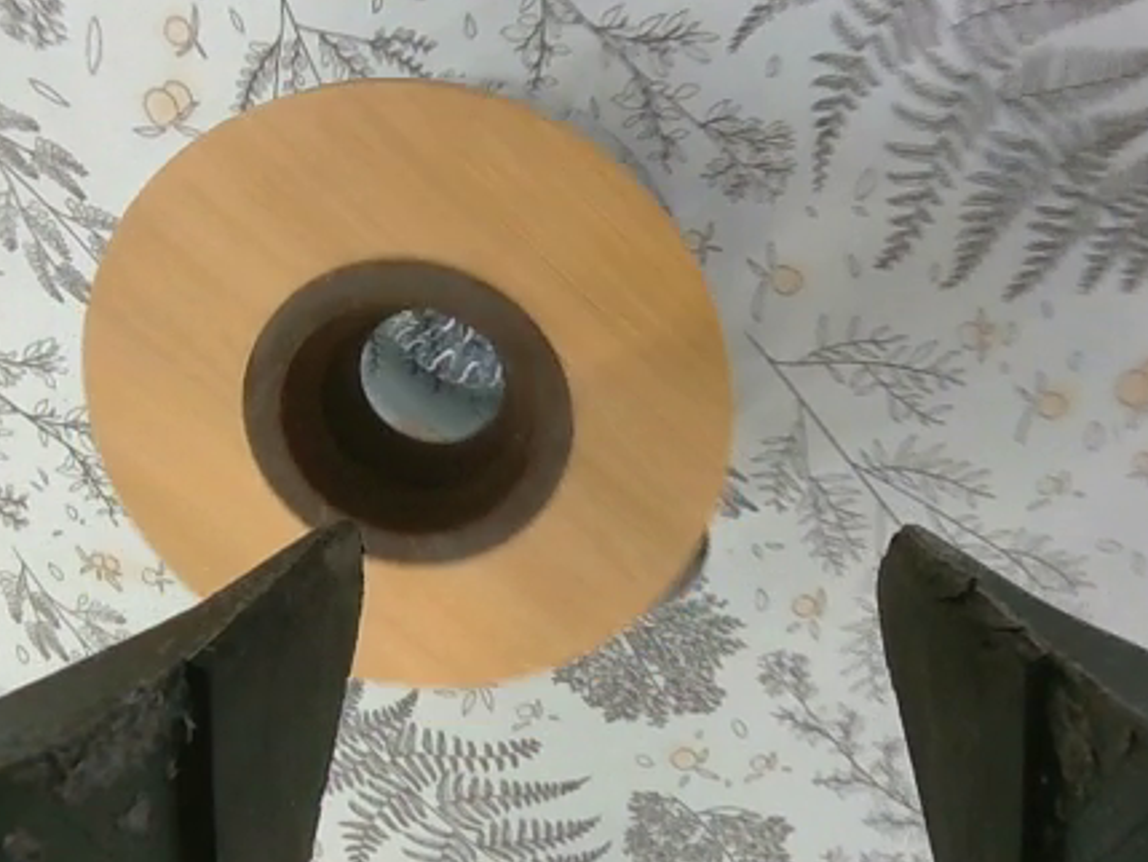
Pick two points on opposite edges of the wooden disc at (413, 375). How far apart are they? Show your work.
True size: about 11.7 cm
Endpoints: (122, 225), (704, 526)
Size in the image = sqrt((704 - 122)^2 + (526 - 225)^2) = 655 px
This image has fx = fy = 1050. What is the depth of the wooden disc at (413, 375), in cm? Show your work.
Depth = focal length * true size / size in the image = 1050 * 11.7 / 655 = 18.8 cm
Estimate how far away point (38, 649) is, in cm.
34.5
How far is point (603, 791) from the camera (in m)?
0.366
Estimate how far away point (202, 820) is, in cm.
9.4
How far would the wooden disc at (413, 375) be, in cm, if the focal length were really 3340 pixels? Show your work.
Depth = focal length * true size / size in the image = 3340 * 11.7 / 655 = 59.7 cm
